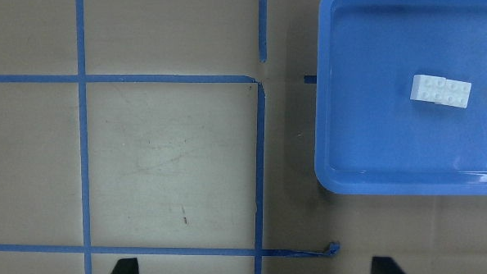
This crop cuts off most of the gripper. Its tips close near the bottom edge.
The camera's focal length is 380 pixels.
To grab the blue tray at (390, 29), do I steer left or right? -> right
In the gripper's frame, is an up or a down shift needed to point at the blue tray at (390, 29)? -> up
